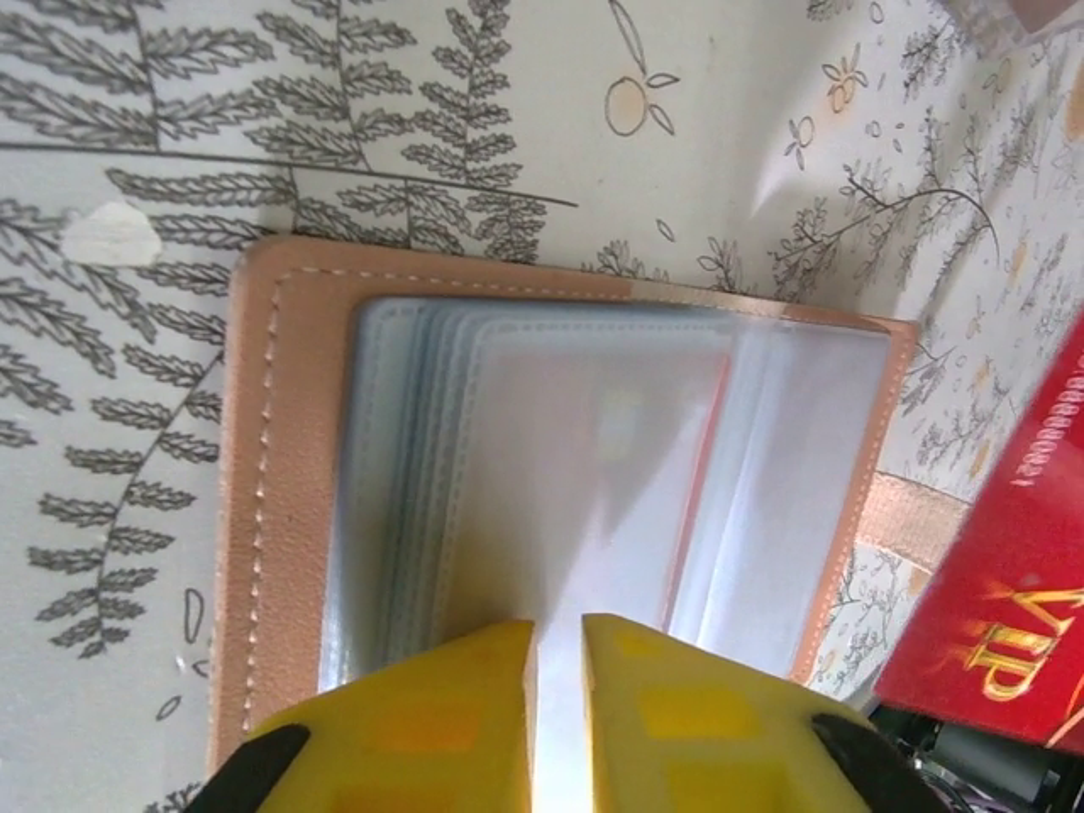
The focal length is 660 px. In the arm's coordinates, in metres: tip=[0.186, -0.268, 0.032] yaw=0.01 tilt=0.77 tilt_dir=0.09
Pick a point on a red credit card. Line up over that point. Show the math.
Red credit card: pixel (988, 656)
Spot straight below the gripper: (482, 592)
Offset right in the image: about 0.072 m
Offset up in the image: about -0.023 m
Image right, in the arm's axes = (cos(yaw), sin(yaw)) = (cos(0.01), sin(0.01)) = (1.000, 0.010)
Image up, in the arm's axes = (-sin(yaw), cos(yaw)) = (-0.010, 1.000)
Move = offset right * image right + offset up * image up = 0.072 * (1.000, 0.010) + (-0.023) * (-0.010, 1.000) = (0.072, -0.022) m
Goal = tip + move = (0.186, -0.268) + (0.072, -0.022) = (0.258, -0.290) m
Length of the move = sqrt(0.072^2 + (-0.022)^2) = 0.075 m
Already lined up (within 0.02 m)? 0.075 >= 0.02, so no
